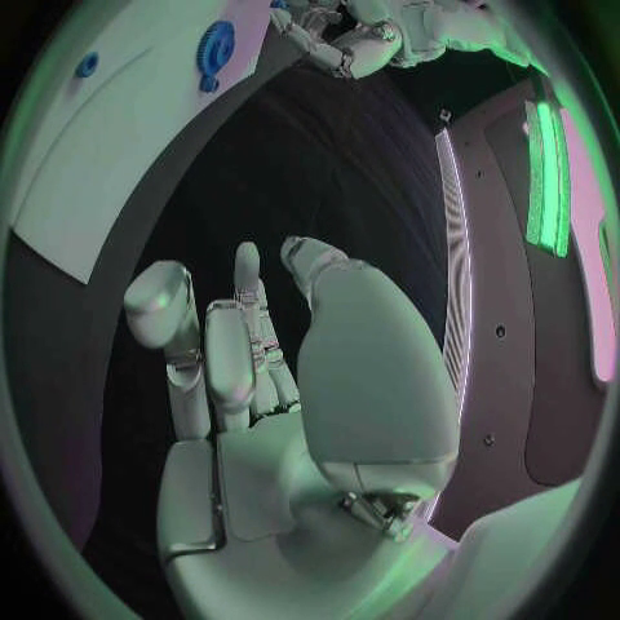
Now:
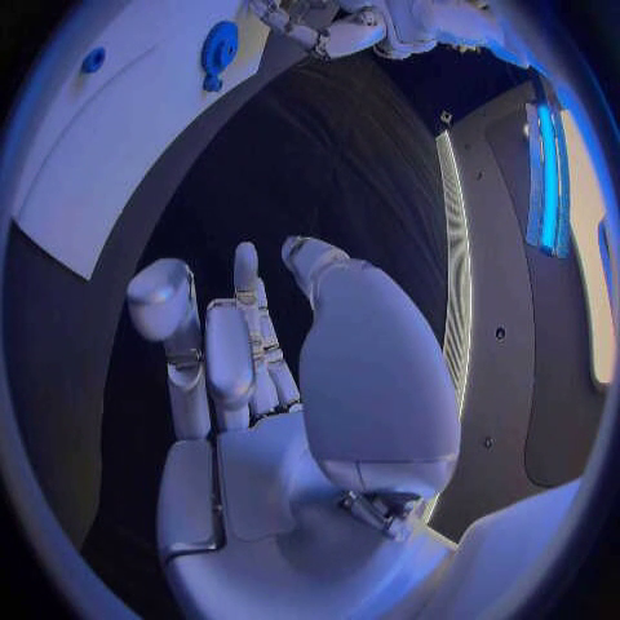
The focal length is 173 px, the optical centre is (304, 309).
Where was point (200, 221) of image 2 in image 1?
[199, 221]
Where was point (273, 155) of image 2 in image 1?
[272, 155]
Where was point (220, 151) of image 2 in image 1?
[219, 151]
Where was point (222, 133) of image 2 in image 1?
[221, 133]
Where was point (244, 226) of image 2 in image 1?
[245, 226]
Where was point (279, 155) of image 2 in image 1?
[279, 155]
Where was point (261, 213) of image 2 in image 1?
[260, 213]
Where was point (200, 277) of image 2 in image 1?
[200, 277]
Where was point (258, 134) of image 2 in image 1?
[258, 134]
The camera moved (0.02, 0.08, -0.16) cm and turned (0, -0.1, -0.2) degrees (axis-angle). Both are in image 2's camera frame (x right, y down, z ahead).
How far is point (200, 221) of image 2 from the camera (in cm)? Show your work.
In image 1: (199, 221)
Lens distortion: too large to triangulate
Depth by eye ≈ 22.3 cm
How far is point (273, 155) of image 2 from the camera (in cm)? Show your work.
In image 1: (272, 155)
Lens distortion: too large to triangulate
Depth by eye ≈ 27.2 cm
